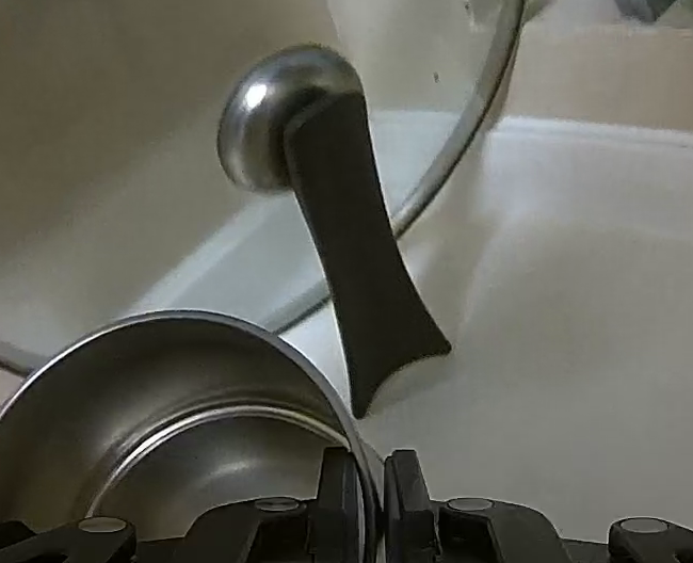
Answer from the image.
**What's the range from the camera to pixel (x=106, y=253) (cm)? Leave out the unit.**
39.0

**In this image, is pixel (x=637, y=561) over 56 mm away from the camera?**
yep

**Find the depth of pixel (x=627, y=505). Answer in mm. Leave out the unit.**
299

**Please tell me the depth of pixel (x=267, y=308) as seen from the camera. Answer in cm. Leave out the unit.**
45.2

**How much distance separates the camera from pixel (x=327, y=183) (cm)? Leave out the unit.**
31.1

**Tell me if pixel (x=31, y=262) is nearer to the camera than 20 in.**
yep

